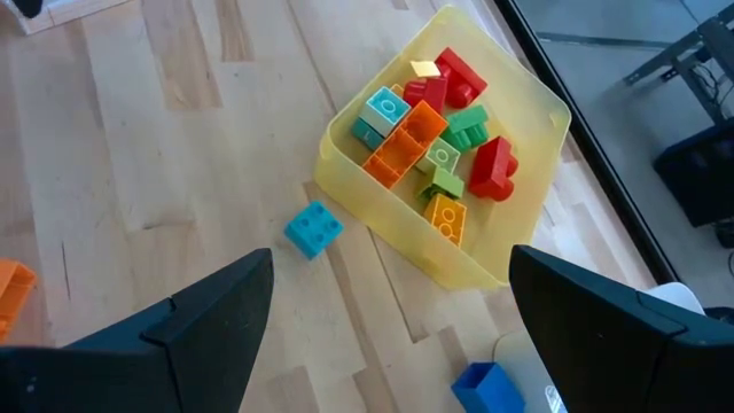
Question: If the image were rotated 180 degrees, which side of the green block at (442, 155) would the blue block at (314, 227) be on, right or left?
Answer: Right

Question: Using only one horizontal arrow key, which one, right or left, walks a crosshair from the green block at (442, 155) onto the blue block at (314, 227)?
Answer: Left

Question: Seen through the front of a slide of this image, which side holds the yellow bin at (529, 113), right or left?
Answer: Right

